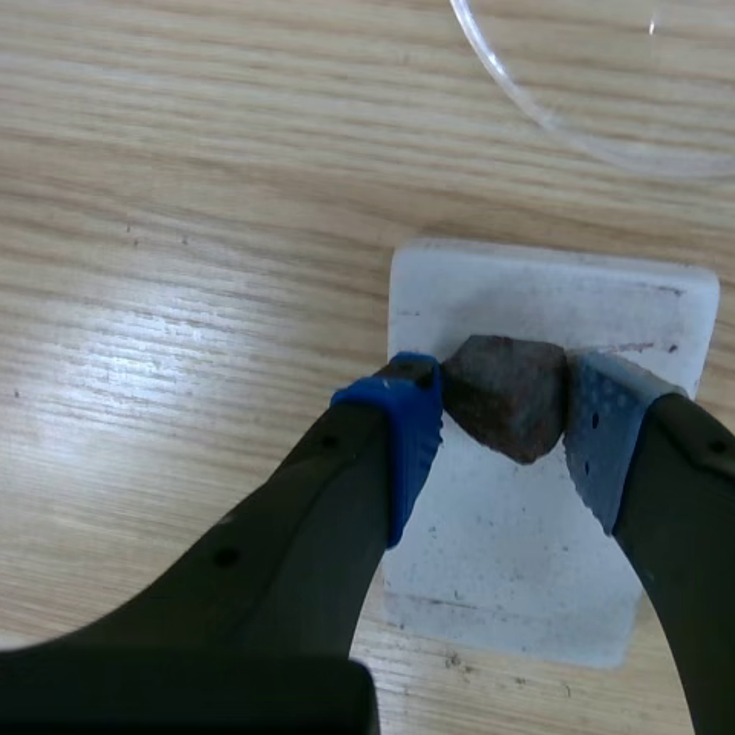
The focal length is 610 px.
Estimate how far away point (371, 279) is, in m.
0.132
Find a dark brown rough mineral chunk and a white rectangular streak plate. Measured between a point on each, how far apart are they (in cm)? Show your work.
Dark brown rough mineral chunk: pixel (510, 394), depth ≈ 12.9 cm
White rectangular streak plate: pixel (493, 558), depth ≈ 14.2 cm
Difference in the image plane ≈ 3.9 cm
Depth difference = 14.2 - 12.9 = 1.3 cm
Distance = √(difference in the image plane² + depth difference²) = √(3.9² + 1.3²) = 4.1 cm
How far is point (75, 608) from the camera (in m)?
0.197
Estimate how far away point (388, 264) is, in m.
0.130
